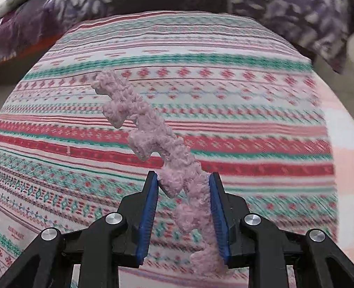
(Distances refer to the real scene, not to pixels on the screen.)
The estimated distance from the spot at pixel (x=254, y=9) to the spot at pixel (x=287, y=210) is 14.7 inches.
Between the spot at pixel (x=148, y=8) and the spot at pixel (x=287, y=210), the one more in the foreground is the spot at pixel (x=287, y=210).
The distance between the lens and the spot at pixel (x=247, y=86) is 9.9 inches.
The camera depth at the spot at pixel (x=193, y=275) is 6.8 inches.
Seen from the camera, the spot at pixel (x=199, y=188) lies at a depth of 4.7 inches.
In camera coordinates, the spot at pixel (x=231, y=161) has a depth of 8.5 inches.
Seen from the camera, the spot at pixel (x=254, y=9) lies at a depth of 13.7 inches.
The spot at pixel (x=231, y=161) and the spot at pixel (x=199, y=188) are 4.1 inches apart.
